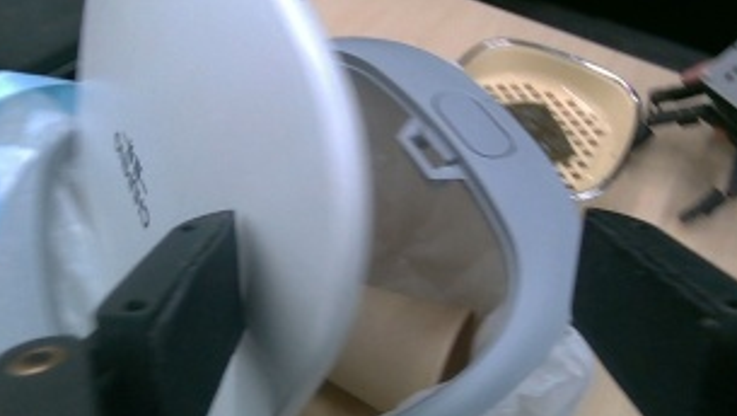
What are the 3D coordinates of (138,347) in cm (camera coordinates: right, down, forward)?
(-2.9, 1.7, 6.5)

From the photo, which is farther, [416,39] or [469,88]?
[416,39]

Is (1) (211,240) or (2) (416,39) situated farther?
(2) (416,39)

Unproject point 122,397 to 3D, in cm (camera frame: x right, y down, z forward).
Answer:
(-3.2, 2.5, 6.7)

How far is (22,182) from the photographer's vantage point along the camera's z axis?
197 mm

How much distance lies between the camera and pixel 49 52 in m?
0.98

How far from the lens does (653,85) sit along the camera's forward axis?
1.959 feet

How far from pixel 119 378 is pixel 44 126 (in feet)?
0.66

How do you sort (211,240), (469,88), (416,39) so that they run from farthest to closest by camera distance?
(416,39) → (469,88) → (211,240)

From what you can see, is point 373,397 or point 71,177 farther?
point 373,397

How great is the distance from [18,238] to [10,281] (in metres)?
0.02

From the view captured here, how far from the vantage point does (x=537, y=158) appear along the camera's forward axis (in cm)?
21.5

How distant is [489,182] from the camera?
0.20 metres

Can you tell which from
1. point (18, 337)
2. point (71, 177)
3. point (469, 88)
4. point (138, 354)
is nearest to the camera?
point (138, 354)

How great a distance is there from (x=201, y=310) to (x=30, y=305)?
126 mm

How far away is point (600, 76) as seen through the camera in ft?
1.38

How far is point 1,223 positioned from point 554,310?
19.7 cm

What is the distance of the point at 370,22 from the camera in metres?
0.66

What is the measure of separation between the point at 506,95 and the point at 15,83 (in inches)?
13.66

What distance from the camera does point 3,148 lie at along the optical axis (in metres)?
0.22

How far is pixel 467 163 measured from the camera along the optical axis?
0.21 metres

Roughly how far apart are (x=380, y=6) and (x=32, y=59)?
709 mm

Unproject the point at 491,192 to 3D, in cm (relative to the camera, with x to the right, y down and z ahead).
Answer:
(4.6, -0.6, 19.9)
